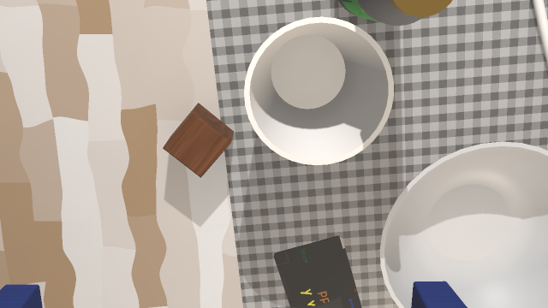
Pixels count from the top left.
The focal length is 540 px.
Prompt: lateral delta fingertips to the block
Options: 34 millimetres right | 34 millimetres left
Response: 34 millimetres left

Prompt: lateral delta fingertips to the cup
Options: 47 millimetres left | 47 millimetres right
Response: 47 millimetres right

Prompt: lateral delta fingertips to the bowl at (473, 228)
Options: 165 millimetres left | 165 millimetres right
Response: 165 millimetres right

